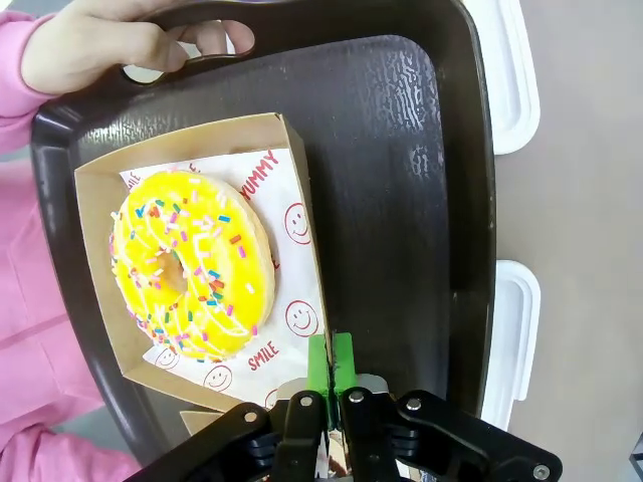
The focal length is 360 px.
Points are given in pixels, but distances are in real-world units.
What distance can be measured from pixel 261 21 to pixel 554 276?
36.9cm

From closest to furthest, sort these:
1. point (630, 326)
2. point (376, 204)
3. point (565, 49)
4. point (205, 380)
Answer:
point (376, 204) < point (205, 380) < point (565, 49) < point (630, 326)

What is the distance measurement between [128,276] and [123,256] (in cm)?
1.0

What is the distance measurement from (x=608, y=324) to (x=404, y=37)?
406mm

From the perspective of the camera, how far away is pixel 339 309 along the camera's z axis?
19.9 centimetres

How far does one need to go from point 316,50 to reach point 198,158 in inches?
3.16

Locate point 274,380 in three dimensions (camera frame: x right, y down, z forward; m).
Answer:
(-0.024, 0.070, 0.180)

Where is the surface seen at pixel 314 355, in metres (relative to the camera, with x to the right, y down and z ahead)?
(-0.002, 0.040, 0.126)

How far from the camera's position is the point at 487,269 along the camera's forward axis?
0.143 metres

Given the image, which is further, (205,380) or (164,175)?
(205,380)

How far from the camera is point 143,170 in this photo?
0.185 m

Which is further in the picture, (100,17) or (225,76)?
(225,76)

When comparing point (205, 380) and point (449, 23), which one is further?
point (205, 380)

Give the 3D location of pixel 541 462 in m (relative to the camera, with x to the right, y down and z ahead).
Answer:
(0.053, 0.052, 0.064)

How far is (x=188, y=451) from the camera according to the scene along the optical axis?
7.9cm

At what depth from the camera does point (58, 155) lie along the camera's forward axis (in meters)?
0.223

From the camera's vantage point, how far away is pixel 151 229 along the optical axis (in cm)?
14.9

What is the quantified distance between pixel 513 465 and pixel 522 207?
1.062 ft

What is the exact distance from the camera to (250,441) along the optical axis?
0.088 metres

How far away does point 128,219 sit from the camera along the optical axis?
0.503 ft

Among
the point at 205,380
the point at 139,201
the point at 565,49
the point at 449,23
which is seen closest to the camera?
the point at 449,23

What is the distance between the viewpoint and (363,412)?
0.093m

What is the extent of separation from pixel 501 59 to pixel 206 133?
0.957ft
